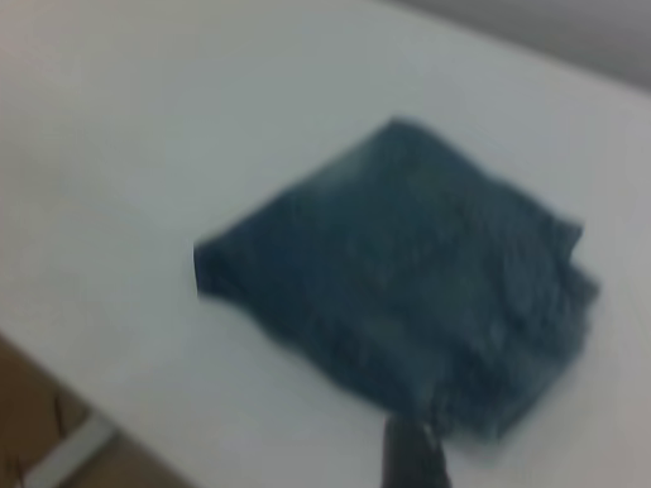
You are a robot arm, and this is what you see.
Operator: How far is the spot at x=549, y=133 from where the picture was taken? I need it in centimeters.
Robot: 69.1 cm.
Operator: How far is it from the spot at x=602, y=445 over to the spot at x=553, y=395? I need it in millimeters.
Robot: 43 mm.
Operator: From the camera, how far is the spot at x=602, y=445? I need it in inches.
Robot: 19.4 in.
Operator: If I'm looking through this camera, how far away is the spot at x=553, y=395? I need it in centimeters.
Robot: 51.7 cm.
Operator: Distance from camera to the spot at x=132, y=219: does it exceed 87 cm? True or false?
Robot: False.
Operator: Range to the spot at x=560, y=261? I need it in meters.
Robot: 0.518 m.
